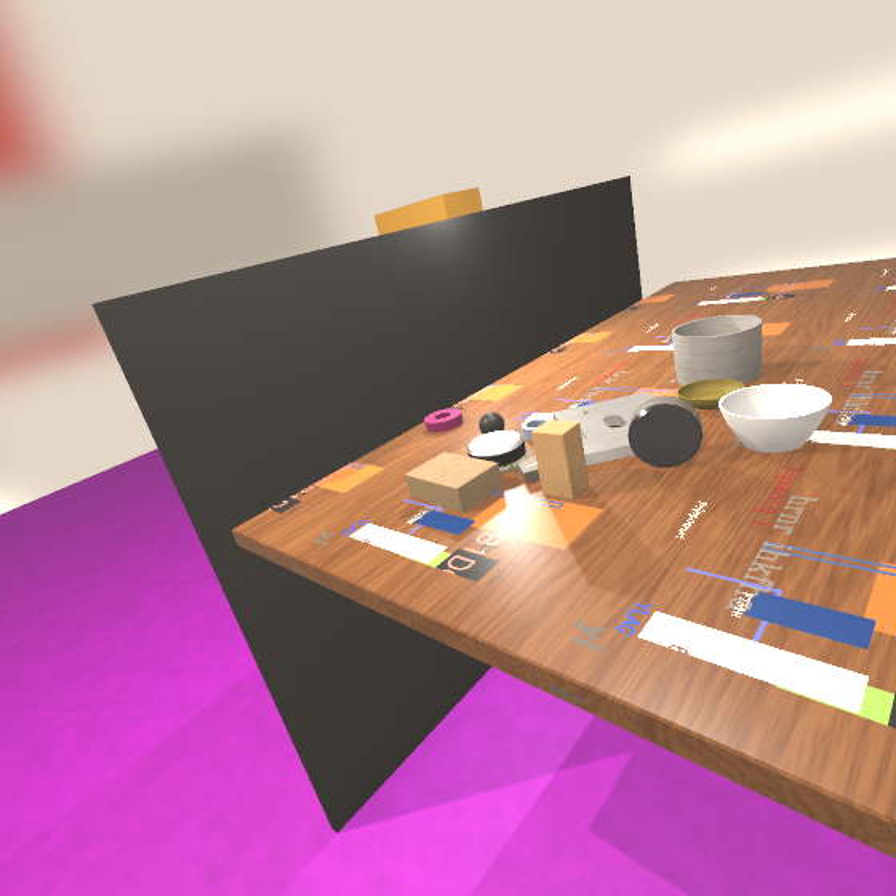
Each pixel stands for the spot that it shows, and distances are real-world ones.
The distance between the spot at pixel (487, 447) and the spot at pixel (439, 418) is 26.7cm.
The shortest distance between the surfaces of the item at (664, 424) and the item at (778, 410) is 2.8cm.
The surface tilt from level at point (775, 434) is 65°.
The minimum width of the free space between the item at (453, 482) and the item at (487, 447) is 1.3cm.
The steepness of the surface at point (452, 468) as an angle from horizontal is 0°.
